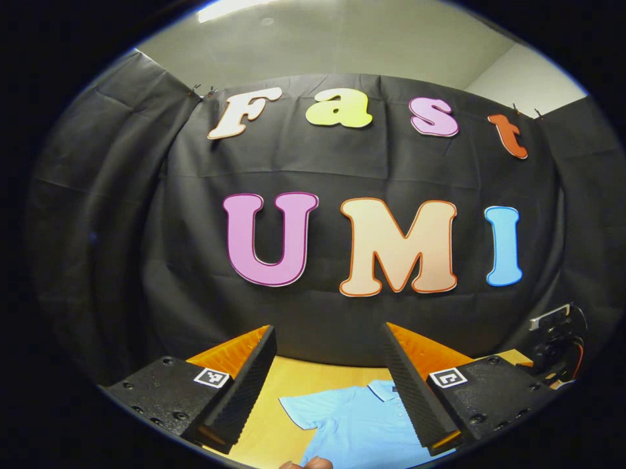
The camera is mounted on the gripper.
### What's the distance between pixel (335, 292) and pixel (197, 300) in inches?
19.0 in

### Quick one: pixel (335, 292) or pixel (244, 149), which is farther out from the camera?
pixel (244, 149)

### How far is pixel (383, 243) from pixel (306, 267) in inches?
8.5 in

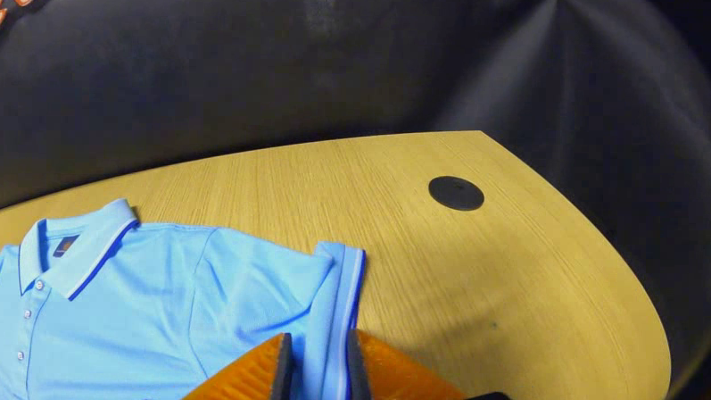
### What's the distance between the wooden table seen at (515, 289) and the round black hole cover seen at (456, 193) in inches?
4.6 in

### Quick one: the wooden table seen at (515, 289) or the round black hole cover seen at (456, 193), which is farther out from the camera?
the round black hole cover

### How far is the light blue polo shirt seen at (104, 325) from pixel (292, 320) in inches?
5.3 in

